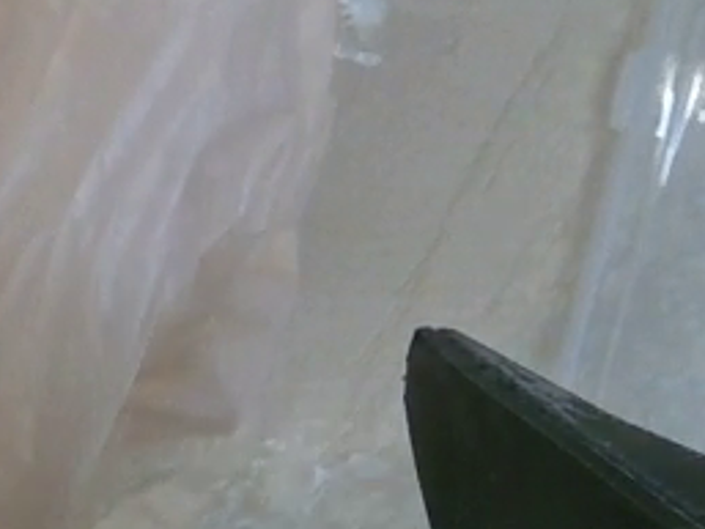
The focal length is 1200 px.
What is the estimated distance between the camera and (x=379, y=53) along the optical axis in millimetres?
285

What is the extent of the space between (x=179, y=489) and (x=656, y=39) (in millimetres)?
161

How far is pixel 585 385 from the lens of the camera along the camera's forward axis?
0.321 meters

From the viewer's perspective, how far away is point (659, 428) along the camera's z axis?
0.332 metres

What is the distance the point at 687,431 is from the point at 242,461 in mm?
119

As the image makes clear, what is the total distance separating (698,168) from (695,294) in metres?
0.032

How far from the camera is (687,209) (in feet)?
1.060

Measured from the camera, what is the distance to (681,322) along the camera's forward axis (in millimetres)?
328

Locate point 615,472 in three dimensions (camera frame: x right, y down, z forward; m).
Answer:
(0.020, 0.017, 0.104)

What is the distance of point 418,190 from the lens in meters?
0.295

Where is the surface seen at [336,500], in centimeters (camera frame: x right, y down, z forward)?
(-0.6, 5.7, 30.1)

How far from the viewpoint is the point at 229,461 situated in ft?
0.948

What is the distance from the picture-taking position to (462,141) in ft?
0.974

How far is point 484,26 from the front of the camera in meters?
0.294

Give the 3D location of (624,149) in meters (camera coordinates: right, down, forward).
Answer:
(0.065, -0.029, 0.314)

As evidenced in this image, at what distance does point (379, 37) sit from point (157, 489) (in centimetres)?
11.9
